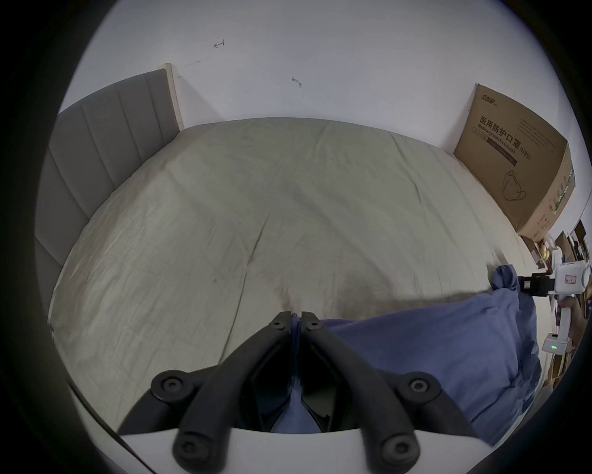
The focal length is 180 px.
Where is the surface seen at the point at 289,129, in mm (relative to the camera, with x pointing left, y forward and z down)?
(25, 534, -378)

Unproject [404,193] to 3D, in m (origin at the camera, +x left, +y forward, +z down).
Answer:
(-0.230, 0.317, -0.094)

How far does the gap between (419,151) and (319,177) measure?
518mm

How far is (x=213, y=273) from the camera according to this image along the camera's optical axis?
0.649 ft

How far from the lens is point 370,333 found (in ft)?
0.511

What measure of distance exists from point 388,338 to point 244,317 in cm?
15.7

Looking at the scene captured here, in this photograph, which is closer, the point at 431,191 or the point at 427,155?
the point at 431,191

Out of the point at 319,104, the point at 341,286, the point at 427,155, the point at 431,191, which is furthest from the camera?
the point at 319,104

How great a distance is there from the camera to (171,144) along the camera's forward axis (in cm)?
51.6

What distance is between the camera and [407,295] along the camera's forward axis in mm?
184

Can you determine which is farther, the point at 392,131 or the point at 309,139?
the point at 392,131

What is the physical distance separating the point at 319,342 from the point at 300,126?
2.211ft

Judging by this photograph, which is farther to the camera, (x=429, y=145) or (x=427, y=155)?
(x=429, y=145)

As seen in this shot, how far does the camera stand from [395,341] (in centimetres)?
15.0

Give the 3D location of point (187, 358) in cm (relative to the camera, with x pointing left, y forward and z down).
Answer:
(11.6, 13.3, 12.8)

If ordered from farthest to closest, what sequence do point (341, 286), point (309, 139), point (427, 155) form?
point (427, 155)
point (309, 139)
point (341, 286)

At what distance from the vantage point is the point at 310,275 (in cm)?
20.2

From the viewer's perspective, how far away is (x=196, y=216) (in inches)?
10.10

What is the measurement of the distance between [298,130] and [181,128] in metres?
0.628

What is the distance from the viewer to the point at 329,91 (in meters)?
0.563

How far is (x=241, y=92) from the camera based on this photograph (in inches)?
22.34

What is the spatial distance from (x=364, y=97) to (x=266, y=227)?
0.754 m

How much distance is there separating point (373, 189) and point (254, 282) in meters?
0.276
